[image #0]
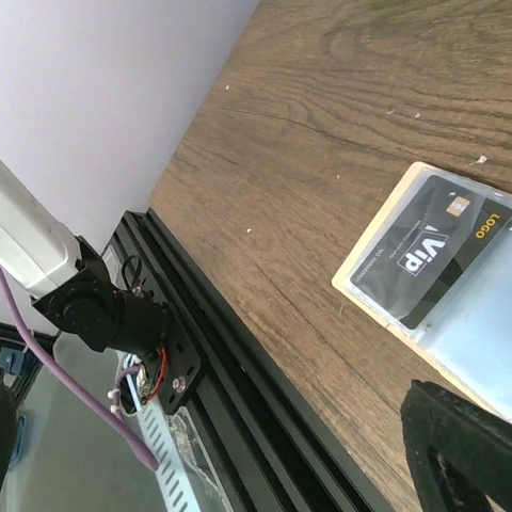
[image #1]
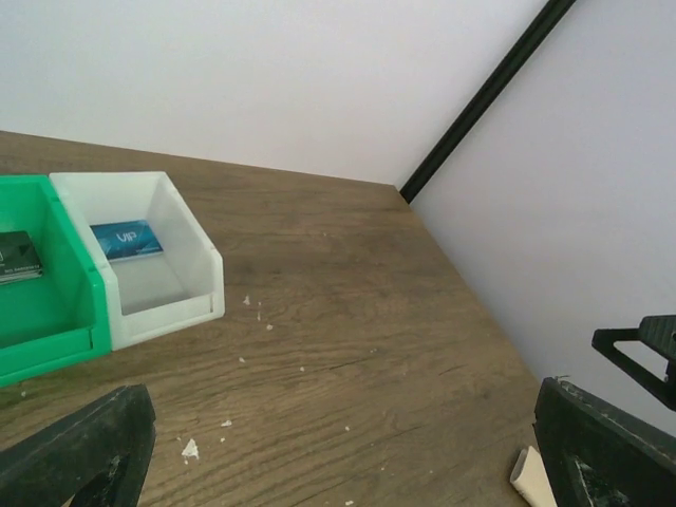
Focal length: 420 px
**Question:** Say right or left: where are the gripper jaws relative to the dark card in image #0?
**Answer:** left

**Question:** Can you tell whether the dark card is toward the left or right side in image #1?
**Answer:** left

